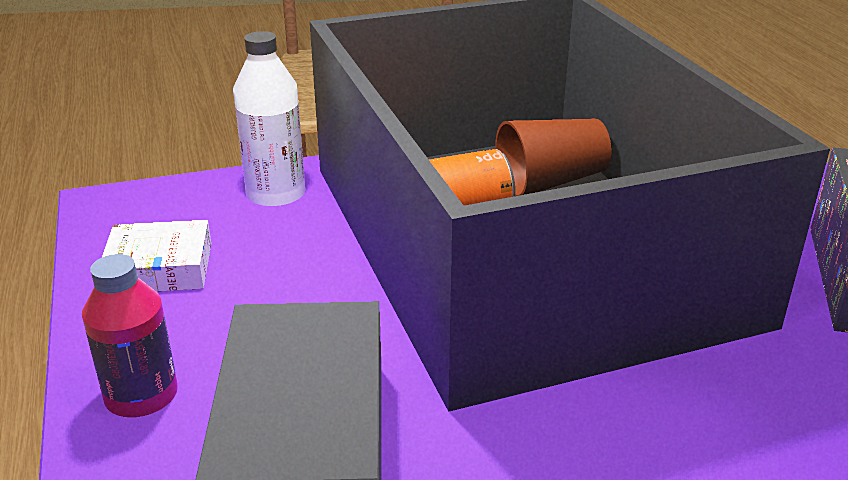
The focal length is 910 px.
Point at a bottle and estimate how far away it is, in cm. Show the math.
Position in the image: (268, 125)
Edges: (258, 31), (278, 205)
Span in the image = √((278 - 258)² + (205 - 31)²) = 175 px
Actual span ≈ 17.6 cm
Distance from the camera = focal length · actual span / span in the image = 910 · 17.6 / 175 = 91.5 cm
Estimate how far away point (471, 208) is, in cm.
60.6
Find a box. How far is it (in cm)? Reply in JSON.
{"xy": [165, 252], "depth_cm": 81.9}
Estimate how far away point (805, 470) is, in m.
0.64
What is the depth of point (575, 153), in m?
0.92
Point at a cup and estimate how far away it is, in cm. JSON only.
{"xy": [553, 151], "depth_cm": 90.9}
